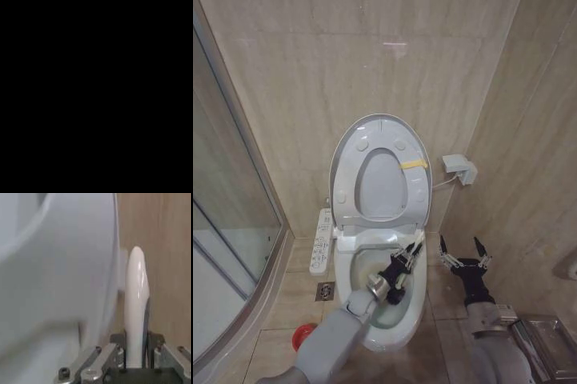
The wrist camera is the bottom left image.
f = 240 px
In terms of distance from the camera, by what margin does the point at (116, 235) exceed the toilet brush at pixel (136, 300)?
approximately 10.8 centimeters
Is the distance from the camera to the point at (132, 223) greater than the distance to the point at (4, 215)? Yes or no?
yes
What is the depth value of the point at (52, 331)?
approximately 25.6 centimeters
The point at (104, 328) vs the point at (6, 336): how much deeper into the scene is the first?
approximately 8.8 centimeters
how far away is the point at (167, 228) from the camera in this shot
approximately 59.2 centimeters
